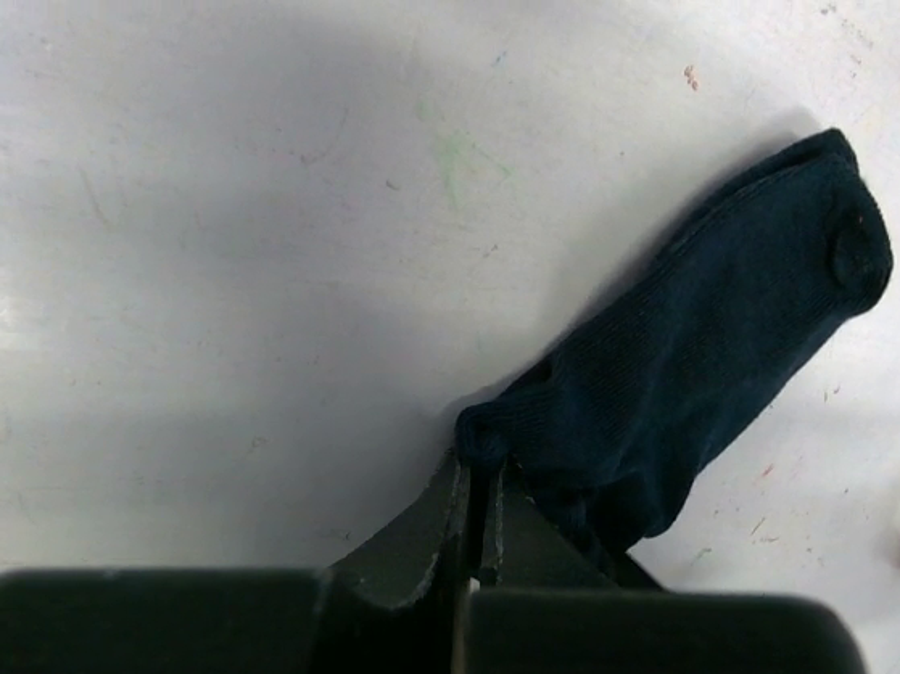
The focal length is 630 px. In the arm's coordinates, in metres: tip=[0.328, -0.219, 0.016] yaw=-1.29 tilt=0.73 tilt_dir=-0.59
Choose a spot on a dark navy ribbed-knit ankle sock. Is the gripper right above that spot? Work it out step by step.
Dark navy ribbed-knit ankle sock: at (609, 427)
Where the gripper would land: (472, 452)
Offset right in the picture ≈ 0.031 m
Offset up in the picture ≈ 0.005 m
Picture right, in the arm's axes = (cos(yaw), sin(yaw)) = (cos(-1.29), sin(-1.29)) = (0.277, -0.961)
Picture up, in the arm's axes = (-sin(yaw), cos(yaw)) = (0.961, 0.277)
Move = offset right × picture right + offset up × picture up = 0.031 × (0.277, -0.961) + 0.005 × (0.961, 0.277) = (0.013, -0.028) m
New position = tip + move = (0.328, -0.219) + (0.013, -0.028) = (0.341, -0.247) m
Length of the move = √(0.013² + (-0.028)²) = 0.031 m
Lined up (within 0.02 m)? 0.031 ≥ 0.02, so no
